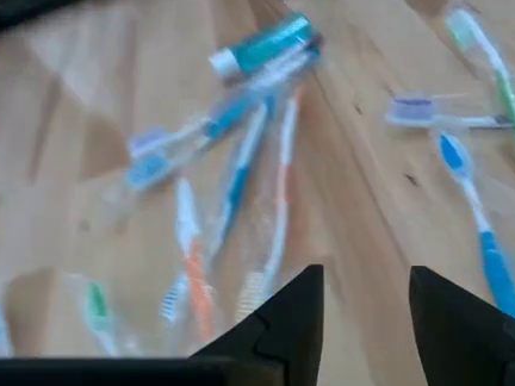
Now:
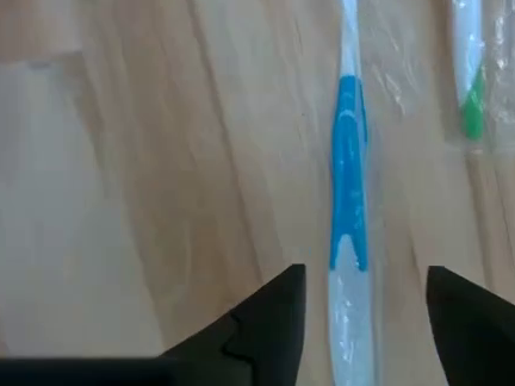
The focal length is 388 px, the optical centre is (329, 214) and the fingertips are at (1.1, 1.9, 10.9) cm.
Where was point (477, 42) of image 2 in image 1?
out of view
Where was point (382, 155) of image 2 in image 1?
out of view
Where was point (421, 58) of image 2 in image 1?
out of view
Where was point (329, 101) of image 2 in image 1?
[476, 247]
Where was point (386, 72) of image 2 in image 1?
[510, 226]
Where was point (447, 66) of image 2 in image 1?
out of view
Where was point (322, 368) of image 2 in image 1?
out of view
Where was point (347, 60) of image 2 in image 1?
[481, 221]
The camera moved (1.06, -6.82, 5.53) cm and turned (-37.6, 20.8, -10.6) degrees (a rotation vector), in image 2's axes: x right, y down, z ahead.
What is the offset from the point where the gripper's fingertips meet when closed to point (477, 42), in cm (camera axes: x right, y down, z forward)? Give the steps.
Match in image 1: out of view, so can't triangulate
Estimated depth ≈ 13.2 cm
Right of the camera = (x - centre x) × depth / focal length = (477 - 329) × 13.2 / 388 = 5.0 cm
Down from the camera = (y - centre y) × depth / focal length = (42 - 214) × 13.2 / 388 = -5.9 cm
From the fingertips = (right, down, depth) - fingertips = (5.0, -5.9, 13.2) - (1.1, 1.9, 10.9) = (3.9, -7.8, 2.3) cm
Between the fingers? no
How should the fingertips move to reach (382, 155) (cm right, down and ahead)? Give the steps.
Match in image 1: out of view, so can't triangulate
Estimated depth ≈ 13.0 cm
Right of the camera = (x - centre x) × depth / focal length = (382 - 329) × 13.0 / 388 = 1.8 cm
Down from the camera = (y - centre y) × depth / focal length = (155 - 214) × 13.0 / 388 = -2.0 cm
From the fingertips = (right, down, depth) - fingertips = (1.8, -2.0, 13.0) - (1.1, 1.9, 10.9) = (0.7, -3.9, 2.1) cm
Between the fingers? no
